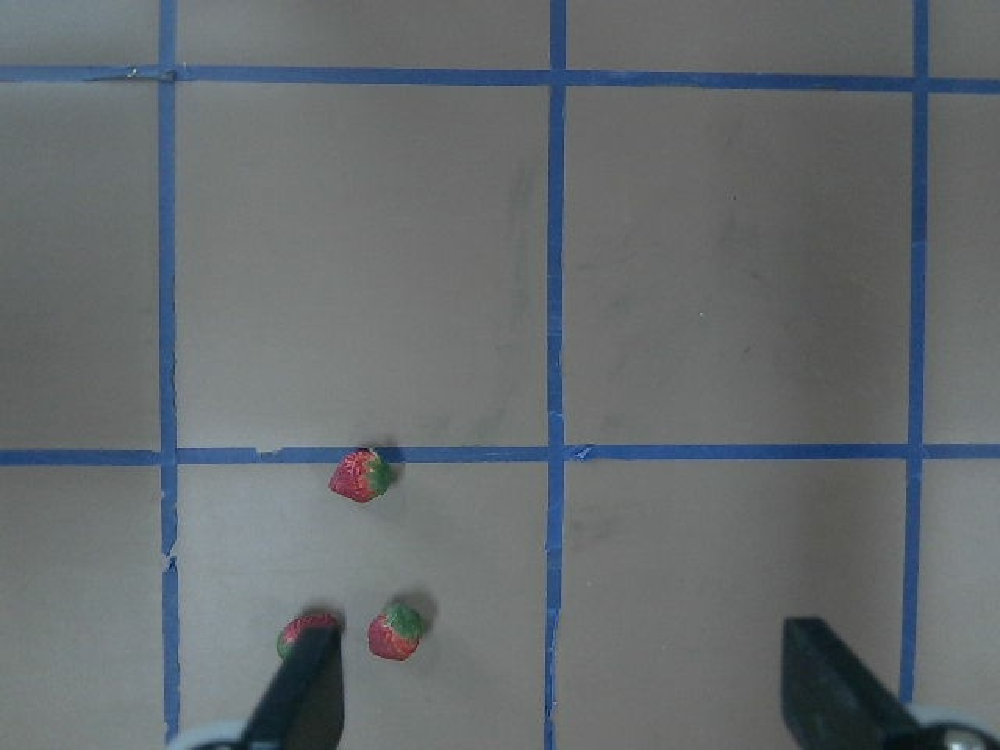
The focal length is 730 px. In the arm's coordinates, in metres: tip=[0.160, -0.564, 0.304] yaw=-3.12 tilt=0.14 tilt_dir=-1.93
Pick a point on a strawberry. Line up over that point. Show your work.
Strawberry: at (363, 477)
Going straight down, the gripper lands at: (503, 478)
Offset right in the image ≈ -0.085 m
Offset up in the image ≈ 0.006 m
Image right, in the arm's axes = (cos(yaw), sin(yaw)) = (cos(-3.12), sin(-3.12)) = (-1.000, -0.022)
Image up, in the arm's axes = (-sin(yaw), cos(yaw)) = (0.022, -1.000)
Move = offset right · image right + offset up · image up = -0.085 · (-1.000, -0.022) + 0.006 · (0.022, -1.000) = (0.085, -0.004) m
Goal = tip + move = (0.160, -0.564) + (0.085, -0.004) = (0.245, -0.568) m
Length of the move = √(0.085² + (-0.004)²) = 0.085 m
Lined up already (within 0.02 m)? 0.085 ≥ 0.02, so no
